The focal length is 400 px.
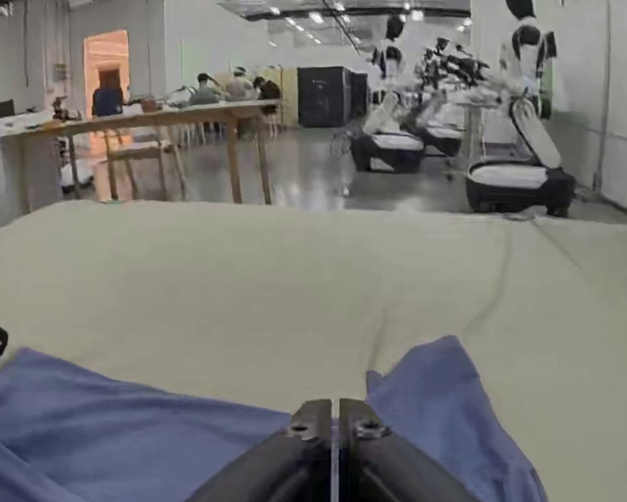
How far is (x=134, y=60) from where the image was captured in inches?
250.61

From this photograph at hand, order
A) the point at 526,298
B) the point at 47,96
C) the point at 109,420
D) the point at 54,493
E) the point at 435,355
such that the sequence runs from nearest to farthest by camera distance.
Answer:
the point at 54,493
the point at 109,420
the point at 435,355
the point at 526,298
the point at 47,96

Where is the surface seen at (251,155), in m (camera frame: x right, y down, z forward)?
(-0.866, -1.297, 5.360)

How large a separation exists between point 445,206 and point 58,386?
2.632m

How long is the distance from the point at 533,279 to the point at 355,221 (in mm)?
465

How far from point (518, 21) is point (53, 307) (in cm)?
265.2

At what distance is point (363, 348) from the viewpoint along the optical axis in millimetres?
490

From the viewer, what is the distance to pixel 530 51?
187.0 centimetres

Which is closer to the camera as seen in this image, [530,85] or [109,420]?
[109,420]

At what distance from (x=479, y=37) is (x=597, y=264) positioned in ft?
17.666

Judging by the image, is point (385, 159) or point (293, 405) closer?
point (293, 405)

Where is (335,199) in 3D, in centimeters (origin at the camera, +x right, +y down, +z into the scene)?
(16.7, -38.6, 299.7)

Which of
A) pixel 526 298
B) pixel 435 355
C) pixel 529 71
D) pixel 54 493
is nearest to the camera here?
pixel 54 493

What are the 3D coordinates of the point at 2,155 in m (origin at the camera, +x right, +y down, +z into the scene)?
(-2.078, -0.606, 2.104)

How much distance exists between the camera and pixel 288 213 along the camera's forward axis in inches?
42.00

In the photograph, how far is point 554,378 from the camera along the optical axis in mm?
396

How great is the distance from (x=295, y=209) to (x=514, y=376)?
0.784m

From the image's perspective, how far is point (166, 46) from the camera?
6164 millimetres

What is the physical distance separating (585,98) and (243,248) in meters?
3.335

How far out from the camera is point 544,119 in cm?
216.7

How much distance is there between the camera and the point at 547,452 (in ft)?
0.999

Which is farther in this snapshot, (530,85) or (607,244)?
(530,85)

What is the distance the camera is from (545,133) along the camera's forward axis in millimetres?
2129
